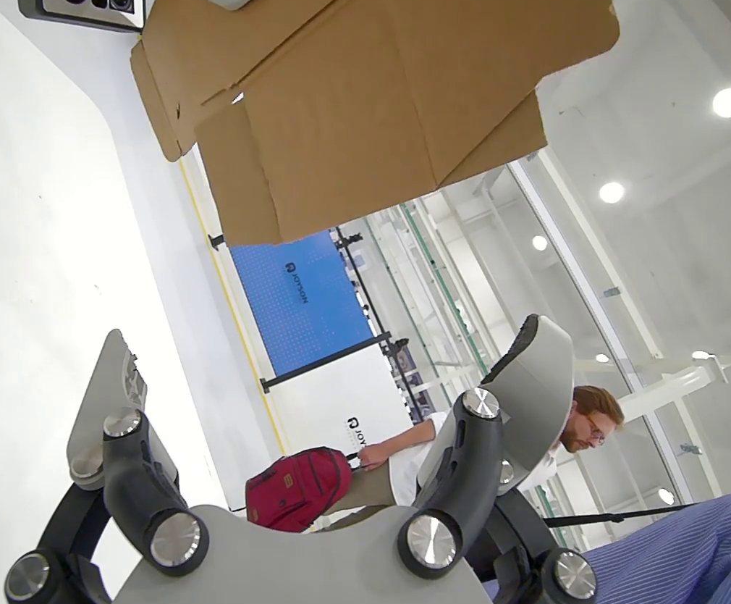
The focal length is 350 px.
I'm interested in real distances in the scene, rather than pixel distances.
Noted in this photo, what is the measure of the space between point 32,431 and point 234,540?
29.3 cm

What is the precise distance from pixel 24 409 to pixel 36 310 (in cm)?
9.3

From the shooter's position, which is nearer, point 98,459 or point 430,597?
point 430,597

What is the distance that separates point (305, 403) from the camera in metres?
2.644

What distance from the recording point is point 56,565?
0.060 m

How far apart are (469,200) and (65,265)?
4.659m

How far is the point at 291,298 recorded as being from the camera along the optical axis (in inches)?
111.33

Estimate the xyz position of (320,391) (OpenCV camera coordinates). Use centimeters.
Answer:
(-38.4, 69.6, 266.6)

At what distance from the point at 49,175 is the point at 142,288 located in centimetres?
16.8

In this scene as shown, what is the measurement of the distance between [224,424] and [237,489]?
0.332 metres

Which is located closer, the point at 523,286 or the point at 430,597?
the point at 430,597

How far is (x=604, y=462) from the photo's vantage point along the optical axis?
3.711 metres

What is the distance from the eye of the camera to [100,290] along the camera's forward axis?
14.23 inches

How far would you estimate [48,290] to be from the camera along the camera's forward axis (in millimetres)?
293

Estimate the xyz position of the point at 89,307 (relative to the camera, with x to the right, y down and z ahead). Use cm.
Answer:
(-29.8, 0.6, 33.7)

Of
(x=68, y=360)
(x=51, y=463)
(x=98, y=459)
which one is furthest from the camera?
(x=68, y=360)

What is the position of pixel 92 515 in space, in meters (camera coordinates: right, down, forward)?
(-0.067, 0.053, 0.075)

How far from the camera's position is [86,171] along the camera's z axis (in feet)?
1.368

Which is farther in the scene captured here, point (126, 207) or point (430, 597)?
point (126, 207)

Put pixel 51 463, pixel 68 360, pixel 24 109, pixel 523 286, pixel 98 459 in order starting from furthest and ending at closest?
1. pixel 523 286
2. pixel 24 109
3. pixel 68 360
4. pixel 51 463
5. pixel 98 459

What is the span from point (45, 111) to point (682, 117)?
3.794 metres

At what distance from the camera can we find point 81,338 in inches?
12.20

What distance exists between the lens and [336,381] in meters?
2.684
